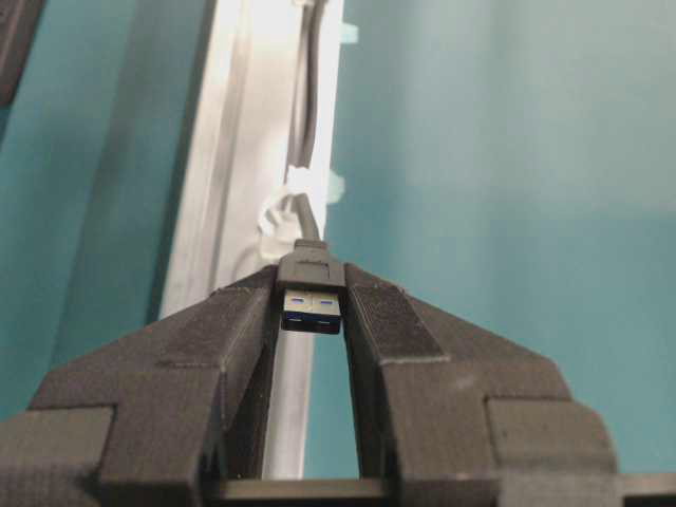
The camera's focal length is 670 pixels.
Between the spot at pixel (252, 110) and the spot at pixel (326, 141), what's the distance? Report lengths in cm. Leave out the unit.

3.7

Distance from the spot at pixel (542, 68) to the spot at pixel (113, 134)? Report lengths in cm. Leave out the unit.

22.3

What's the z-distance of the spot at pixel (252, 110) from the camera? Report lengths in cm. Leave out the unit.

31.0

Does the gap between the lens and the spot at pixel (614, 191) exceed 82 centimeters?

no

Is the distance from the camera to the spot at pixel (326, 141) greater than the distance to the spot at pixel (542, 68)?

no

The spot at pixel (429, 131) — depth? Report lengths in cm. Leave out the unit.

33.3

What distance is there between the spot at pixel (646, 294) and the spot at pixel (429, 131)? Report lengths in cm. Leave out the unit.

12.8

